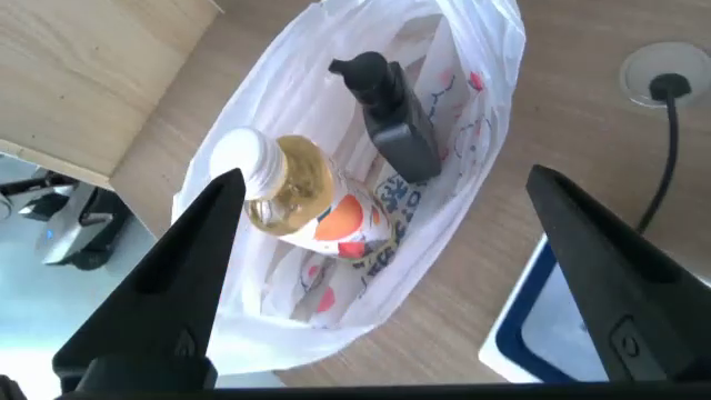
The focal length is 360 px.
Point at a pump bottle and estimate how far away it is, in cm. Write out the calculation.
Location: (388, 117)
Endpoints: (367, 128), (416, 99)
Apparent size = sqrt((416 - 367)^2 + (128 - 99)^2) = 57 px
Physical size ≈ 4.4 cm
Distance = focal length * physical size / apparent size = 360 * 4.4 / 57 = 27.8 cm
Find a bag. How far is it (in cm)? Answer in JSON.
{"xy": [267, 322], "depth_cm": 30.4}
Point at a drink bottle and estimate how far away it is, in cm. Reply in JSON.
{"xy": [300, 200], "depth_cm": 22.0}
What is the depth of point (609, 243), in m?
0.081
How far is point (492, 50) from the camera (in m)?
0.296
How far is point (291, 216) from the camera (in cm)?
22.3
